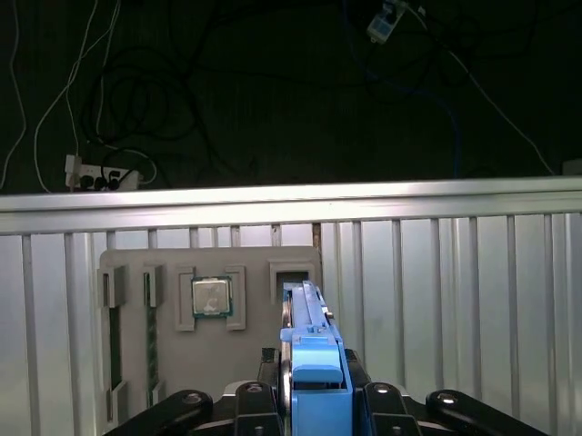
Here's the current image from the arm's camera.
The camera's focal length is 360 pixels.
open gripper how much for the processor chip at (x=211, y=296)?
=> ~1.4 inches
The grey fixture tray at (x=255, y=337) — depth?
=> ~13.4 inches
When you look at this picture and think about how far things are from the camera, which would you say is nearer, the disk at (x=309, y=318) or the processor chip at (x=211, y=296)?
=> the disk
